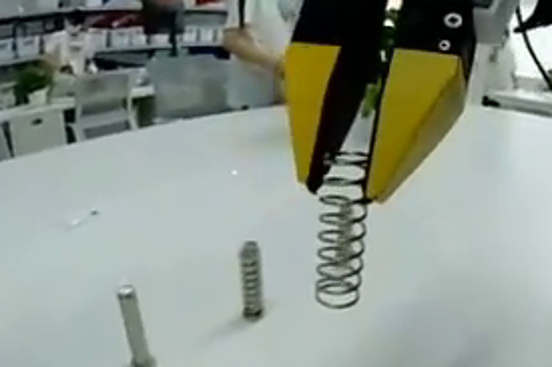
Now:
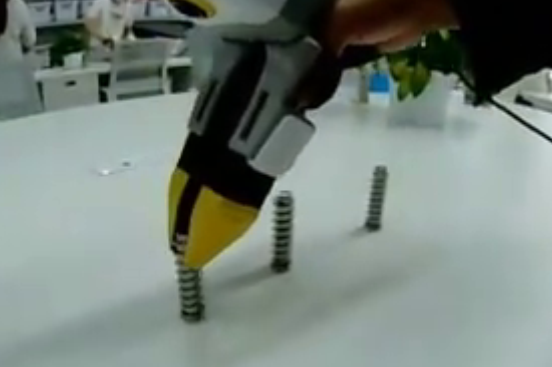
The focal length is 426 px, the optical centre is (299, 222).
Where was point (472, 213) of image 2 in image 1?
[446, 230]
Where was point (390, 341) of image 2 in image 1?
out of view
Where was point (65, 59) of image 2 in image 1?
[29, 96]
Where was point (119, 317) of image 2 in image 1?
out of view
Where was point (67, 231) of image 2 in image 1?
[45, 286]
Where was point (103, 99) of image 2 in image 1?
[71, 136]
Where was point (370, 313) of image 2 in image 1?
[352, 349]
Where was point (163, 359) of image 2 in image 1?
out of view
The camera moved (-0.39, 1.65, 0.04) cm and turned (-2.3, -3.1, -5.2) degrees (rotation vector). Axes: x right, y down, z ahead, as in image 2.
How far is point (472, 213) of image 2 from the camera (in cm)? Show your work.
Match in image 1: (446, 230)
Lens distortion: too large to triangulate
Estimated depth ~ 44.2 cm
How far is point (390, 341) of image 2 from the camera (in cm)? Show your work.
Match in image 1: out of view, so can't triangulate
Estimated depth ~ 24.3 cm
